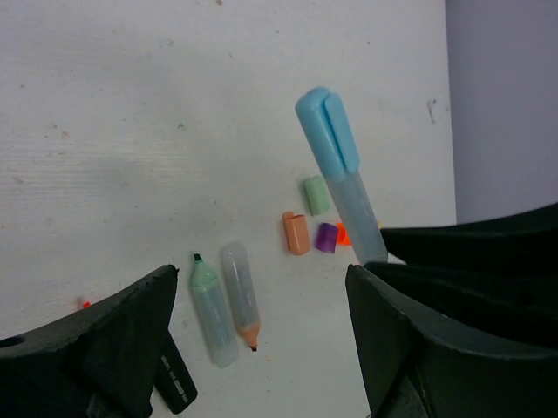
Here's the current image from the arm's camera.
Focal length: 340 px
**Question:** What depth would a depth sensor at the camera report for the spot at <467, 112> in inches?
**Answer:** 27.3 in.

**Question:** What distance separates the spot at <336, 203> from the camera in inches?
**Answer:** 7.2 in.

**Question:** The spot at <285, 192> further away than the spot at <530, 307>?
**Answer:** Yep.

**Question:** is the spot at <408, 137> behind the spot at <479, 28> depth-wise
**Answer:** Nope.

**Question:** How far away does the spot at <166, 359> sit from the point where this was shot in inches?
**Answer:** 10.0 in.

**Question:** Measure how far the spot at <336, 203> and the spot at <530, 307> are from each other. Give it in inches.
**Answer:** 3.9 in.

